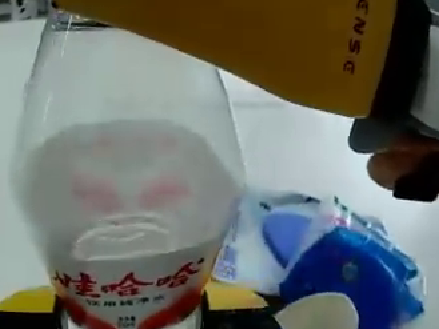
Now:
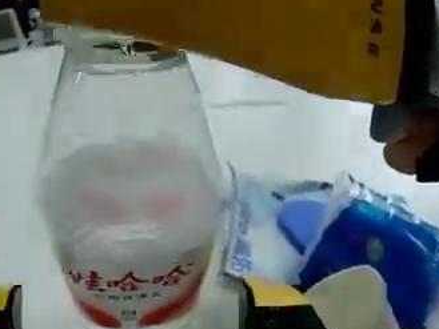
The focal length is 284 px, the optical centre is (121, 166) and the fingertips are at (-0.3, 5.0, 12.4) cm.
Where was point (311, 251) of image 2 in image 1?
[292, 266]
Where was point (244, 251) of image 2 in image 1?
[230, 258]
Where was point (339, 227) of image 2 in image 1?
[320, 248]
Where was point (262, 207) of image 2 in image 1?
[250, 215]
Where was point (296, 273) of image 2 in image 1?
[277, 285]
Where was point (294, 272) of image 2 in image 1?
[274, 283]
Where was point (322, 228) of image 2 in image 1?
[304, 246]
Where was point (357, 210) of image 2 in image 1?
[338, 235]
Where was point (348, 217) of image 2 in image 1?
[329, 241]
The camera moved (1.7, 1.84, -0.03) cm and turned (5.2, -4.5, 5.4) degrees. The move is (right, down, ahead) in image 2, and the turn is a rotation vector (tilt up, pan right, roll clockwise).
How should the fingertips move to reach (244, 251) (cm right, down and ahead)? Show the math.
Same point in image 1: (230, 258)
Lens distortion: large, but it mostly cancels out here
Without the rotation = (230, 258) rotated by (-5.2, 4.5, -5.4) degrees = (271, 279)
Parallax in y = 279 - 251 = 28 px
Pixels from centre = 279 - 166 = 113 px
Depth = (focal length * move down - pixels from centre * move ahead) / parallax = (284 * 1.84 - 113 * (-0.03)) / 28 = (522.56 - (-3.39)) / 28 = 525.95 / 28 = 18.8 cm
Right of the camera: about 9.0 cm
Down from the camera: about 6.2 cm
Offset = (right, down, depth) - fingertips = (9.0, 6.2, 18.8) - (-0.3, 5.0, 12.4) = (9.3, 1.2, 6.4) cm
Between the fingers? no
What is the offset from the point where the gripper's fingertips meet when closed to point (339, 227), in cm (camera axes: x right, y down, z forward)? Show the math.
Same point in image 1: (320, 248)
Lens distortion: too large to triangulate
Depth by eye: about 14.3 cm
Right of the camera: about 14.3 cm
Down from the camera: about 4.0 cm
Offset = (right, down, depth) - fingertips = (14.3, 4.0, 14.3) - (-0.3, 5.0, 12.4) = (14.6, -1.0, 1.9) cm
Between the fingers? no
